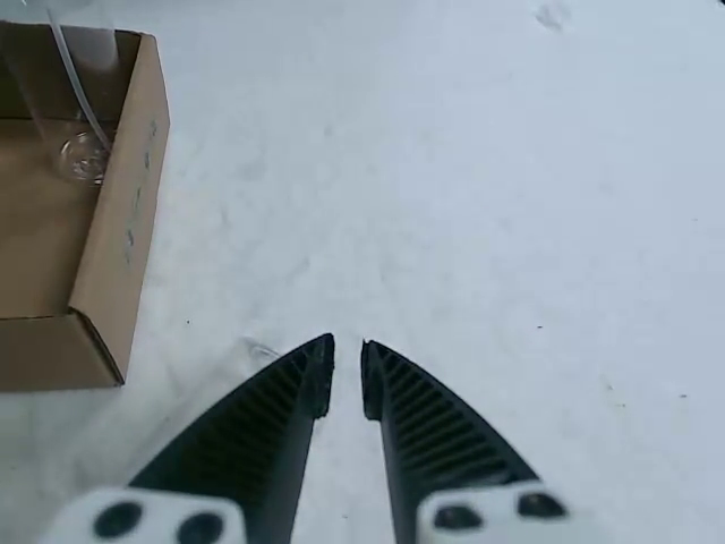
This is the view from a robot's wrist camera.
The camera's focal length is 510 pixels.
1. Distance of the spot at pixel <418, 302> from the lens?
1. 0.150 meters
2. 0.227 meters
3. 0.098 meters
2
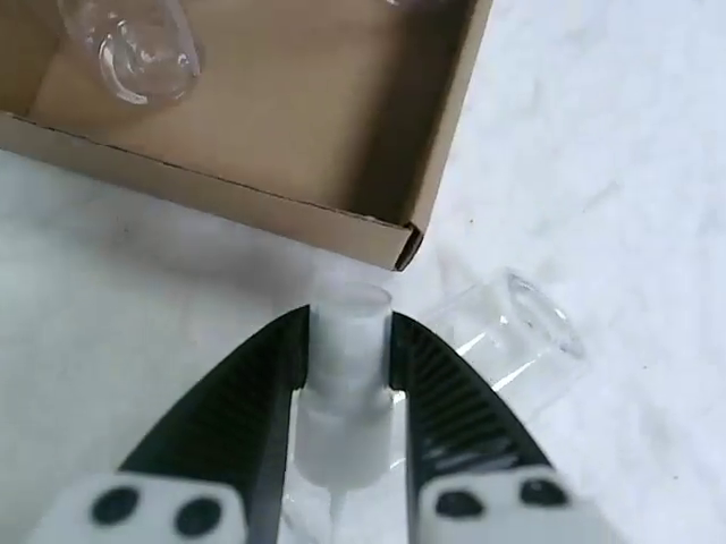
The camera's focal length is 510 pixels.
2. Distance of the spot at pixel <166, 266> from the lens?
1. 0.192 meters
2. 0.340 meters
1
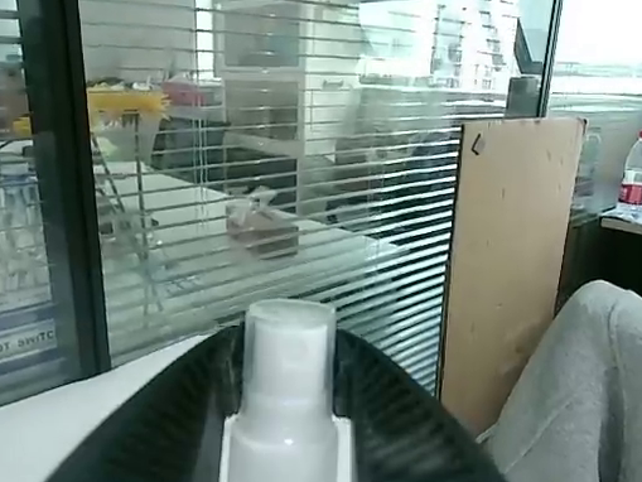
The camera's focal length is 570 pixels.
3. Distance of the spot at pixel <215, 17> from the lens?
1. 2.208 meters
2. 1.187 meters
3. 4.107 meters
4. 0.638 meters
4
